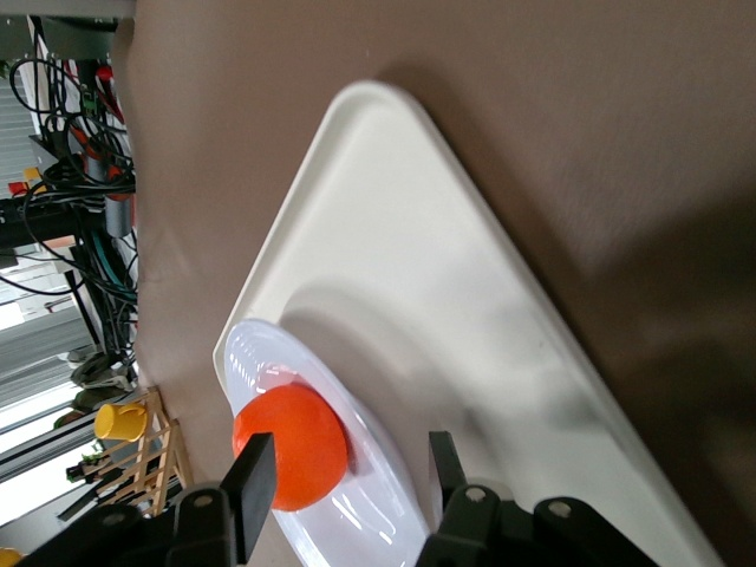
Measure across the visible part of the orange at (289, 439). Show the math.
True span ≈ 6.8 cm
Opposite edges: (258, 395), (328, 493)
Span in the image = sqrt((328 - 258)^2 + (493 - 395)^2) = 120 px
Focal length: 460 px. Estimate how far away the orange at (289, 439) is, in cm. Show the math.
Depth = focal length * true span / span in the image = 460 * 6.8 / 120 = 26.1 cm
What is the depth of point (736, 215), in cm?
10.6
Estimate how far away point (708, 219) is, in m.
0.110
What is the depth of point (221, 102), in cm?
28.6
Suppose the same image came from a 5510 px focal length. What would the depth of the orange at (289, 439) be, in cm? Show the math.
Depth = focal length * true span / span in the image = 5510 * 6.8 / 120 = 312.2 cm
